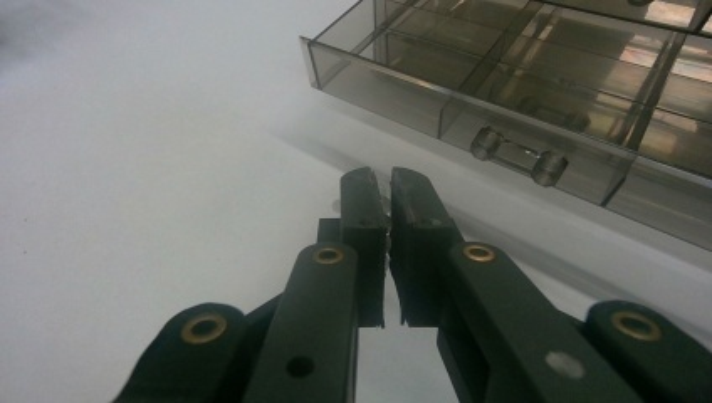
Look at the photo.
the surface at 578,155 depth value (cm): 13.0
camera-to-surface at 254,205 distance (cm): 19.8
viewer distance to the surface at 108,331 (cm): 16.3
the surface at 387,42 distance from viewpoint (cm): 22.9
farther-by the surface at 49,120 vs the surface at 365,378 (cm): 11.9
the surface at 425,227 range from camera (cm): 8.0
